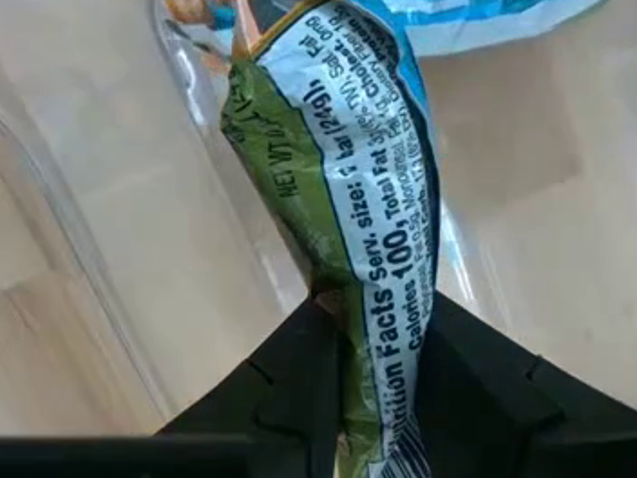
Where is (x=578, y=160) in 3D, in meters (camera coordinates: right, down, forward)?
(0.084, -0.025, 0.187)

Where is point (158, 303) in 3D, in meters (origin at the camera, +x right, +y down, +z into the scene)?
(-0.055, 0.022, 0.205)

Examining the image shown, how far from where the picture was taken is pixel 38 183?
0.196 metres

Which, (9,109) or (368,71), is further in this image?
(9,109)

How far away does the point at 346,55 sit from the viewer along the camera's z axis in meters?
0.076

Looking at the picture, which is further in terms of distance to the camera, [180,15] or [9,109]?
[9,109]

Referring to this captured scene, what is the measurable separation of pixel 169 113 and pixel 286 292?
70 millimetres

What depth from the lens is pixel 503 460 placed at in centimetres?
6.5

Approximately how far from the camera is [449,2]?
5.91 inches

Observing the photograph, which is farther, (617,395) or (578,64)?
(617,395)

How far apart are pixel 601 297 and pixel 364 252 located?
0.149 m

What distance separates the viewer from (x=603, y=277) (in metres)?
0.196

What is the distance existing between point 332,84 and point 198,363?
15.5 centimetres

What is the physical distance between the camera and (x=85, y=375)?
0.696ft

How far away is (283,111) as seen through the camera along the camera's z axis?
7.7 cm

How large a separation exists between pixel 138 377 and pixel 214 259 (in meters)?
0.052

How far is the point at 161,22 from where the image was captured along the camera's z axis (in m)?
0.181

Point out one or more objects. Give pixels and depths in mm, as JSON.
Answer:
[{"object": "wrapper", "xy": [380, 346], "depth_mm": 86}, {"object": "green-brown wrapped bar", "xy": [328, 129], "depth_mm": 76}]
